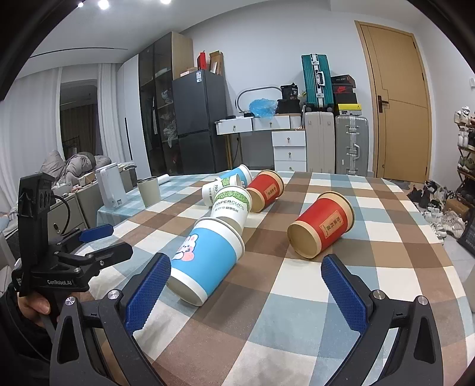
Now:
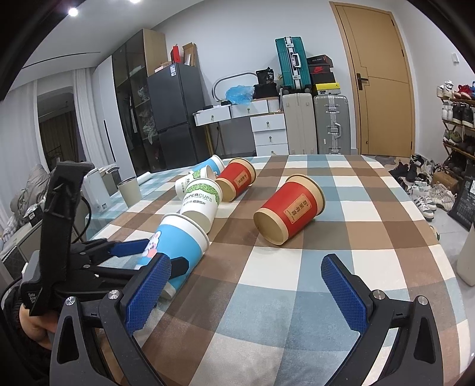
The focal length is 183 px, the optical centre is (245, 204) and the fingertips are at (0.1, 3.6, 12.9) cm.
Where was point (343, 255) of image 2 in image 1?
[368, 271]
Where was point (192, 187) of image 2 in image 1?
[224, 193]
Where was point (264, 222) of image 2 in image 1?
[298, 235]
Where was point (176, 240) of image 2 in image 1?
[213, 245]
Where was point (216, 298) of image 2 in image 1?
[248, 306]
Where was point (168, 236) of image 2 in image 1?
[206, 241]
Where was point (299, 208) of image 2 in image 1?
[333, 224]
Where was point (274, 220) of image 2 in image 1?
[311, 233]
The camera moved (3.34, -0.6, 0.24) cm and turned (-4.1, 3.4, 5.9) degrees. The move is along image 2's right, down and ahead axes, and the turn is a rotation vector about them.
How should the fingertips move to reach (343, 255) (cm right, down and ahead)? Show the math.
In image 1: (368, 271)
Lens distortion: too large to triangulate
Depth ≈ 18.7 cm
Right of the camera ≈ 11.5 cm
Down from the camera ≈ 6.0 cm
Offset = (right, down, depth) − fingertips = (11.5, 6.0, 18.7) − (0.1, 3.6, 12.9) = (11.4, 2.4, 5.8) cm
Between the fingers? no
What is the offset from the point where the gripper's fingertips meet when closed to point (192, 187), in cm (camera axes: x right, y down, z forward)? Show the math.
In image 1: (224, 193)
Lens distortion: too large to triangulate
Depth ≈ 30.0 cm
Right of the camera ≈ -8.9 cm
Down from the camera ≈ -2.9 cm
Offset = (right, down, depth) − fingertips = (-8.9, -2.9, 30.0) − (0.1, 3.6, 12.9) = (-9.0, -6.5, 17.1) cm
Between the fingers? no
